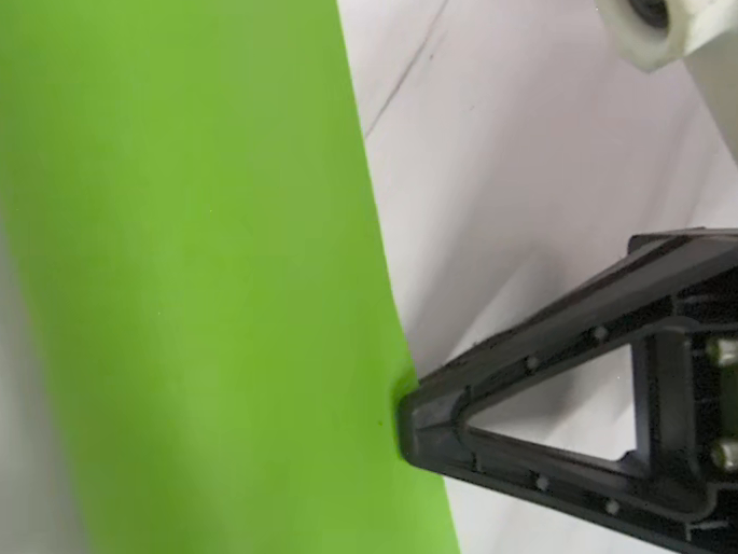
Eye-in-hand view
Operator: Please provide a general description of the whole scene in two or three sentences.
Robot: A wide, smooth strip of bright green material lies across a pale surface with faint grey streaks. A black gripper finger with a triangular opening reaches in from the right and meets the edge of the strip. Part of a white object with a round, dark opening is visible in the upper right corner.
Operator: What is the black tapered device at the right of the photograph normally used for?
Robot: Gripping and holding objects.
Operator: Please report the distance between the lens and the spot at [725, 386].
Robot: Approx. 158 mm.
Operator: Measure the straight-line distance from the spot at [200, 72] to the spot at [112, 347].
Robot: Approx. 43 mm.
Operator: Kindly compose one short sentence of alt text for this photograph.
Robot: A black gripper finger touches the edge of a bright green sheet on a pale surface.
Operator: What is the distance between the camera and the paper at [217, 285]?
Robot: Approx. 117 mm.
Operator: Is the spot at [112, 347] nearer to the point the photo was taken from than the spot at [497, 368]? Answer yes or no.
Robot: Yes.
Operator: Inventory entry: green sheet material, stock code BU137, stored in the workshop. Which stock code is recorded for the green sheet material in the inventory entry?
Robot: The recorded stock code is BU137.
